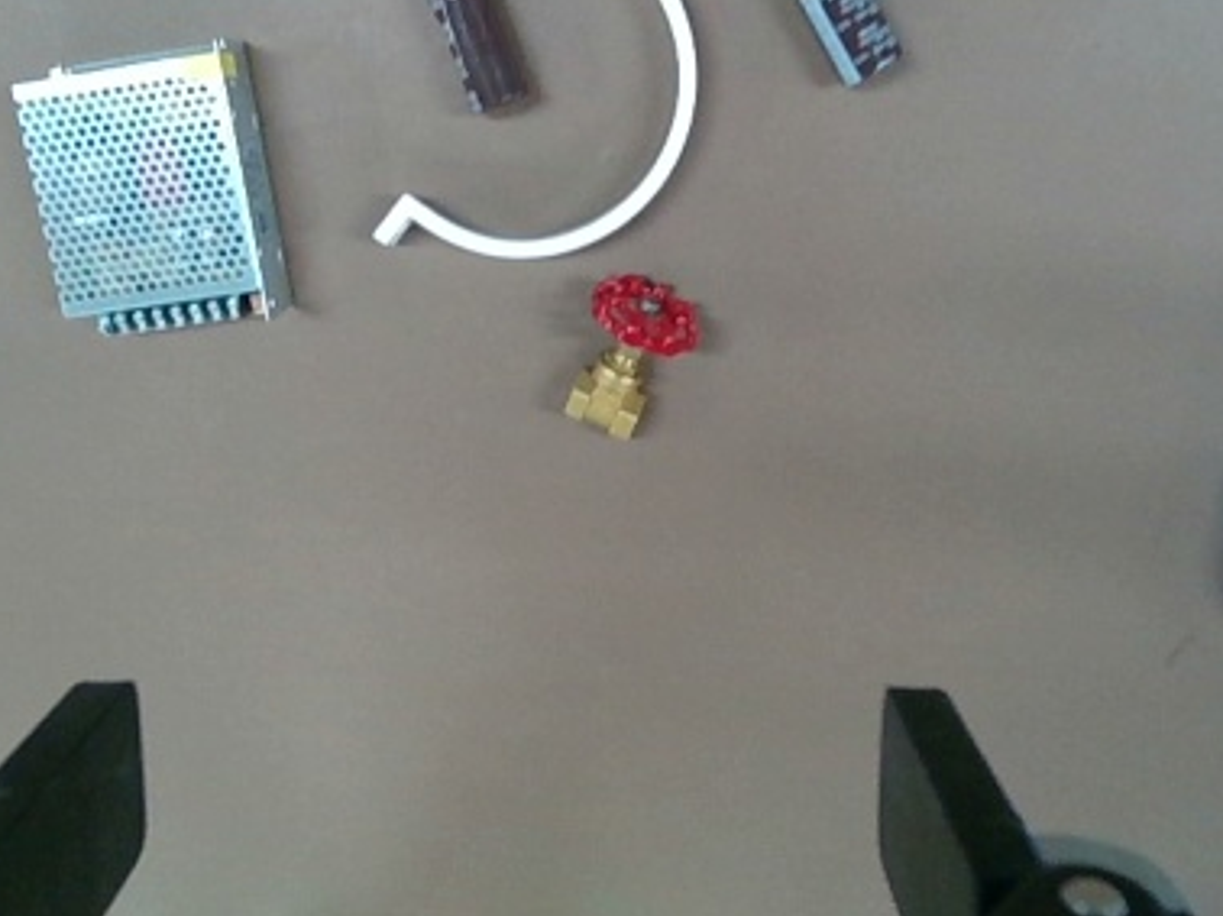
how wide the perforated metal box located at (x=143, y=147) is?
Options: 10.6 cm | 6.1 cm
10.6 cm
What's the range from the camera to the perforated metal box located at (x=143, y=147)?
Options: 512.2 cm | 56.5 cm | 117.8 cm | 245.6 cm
56.5 cm
